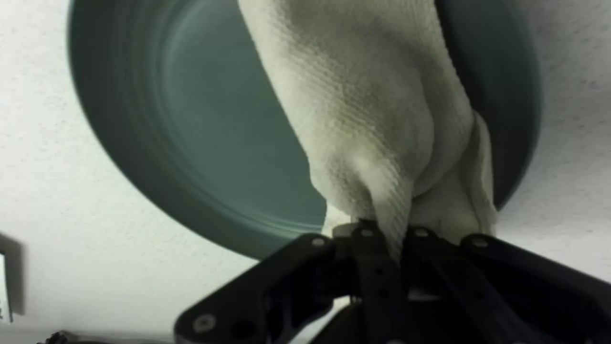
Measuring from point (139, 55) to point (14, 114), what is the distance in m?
0.17

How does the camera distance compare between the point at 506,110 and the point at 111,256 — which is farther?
the point at 111,256

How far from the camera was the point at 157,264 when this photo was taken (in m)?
0.42

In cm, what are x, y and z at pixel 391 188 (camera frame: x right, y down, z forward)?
(3.2, 0.6, 13.3)

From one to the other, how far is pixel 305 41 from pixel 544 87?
12.8 centimetres

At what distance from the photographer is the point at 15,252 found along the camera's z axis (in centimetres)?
50.1

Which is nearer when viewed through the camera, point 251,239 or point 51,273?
point 251,239

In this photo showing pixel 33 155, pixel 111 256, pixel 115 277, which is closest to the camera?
pixel 33 155

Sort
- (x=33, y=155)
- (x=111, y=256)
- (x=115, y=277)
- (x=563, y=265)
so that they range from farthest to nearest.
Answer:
1. (x=115, y=277)
2. (x=111, y=256)
3. (x=33, y=155)
4. (x=563, y=265)

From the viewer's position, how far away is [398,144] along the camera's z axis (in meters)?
0.14

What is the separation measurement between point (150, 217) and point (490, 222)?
30.7cm

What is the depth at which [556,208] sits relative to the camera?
23.2 centimetres

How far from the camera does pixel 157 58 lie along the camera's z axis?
207 mm

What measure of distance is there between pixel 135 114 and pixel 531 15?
0.749ft

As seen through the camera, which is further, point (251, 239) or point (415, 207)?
point (251, 239)

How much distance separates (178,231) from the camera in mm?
357

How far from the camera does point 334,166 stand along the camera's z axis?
0.14 m

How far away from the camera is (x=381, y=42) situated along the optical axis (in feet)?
0.47

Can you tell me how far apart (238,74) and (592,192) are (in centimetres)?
22.9

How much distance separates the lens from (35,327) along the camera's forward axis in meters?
0.80

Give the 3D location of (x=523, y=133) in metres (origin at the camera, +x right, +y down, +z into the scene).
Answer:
(0.100, -0.019, 0.162)

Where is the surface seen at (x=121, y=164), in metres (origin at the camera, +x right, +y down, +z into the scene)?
(-0.128, -0.006, 0.241)

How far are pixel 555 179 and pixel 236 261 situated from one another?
293 millimetres
